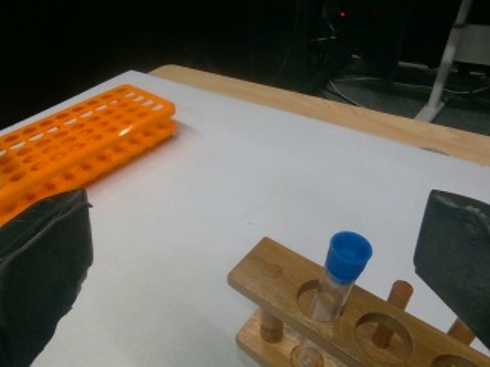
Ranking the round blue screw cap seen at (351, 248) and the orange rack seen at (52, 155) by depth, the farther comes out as the orange rack.
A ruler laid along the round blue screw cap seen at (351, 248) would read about 0.02 meters.
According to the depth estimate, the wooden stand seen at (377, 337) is 0.20 meters from the camera.
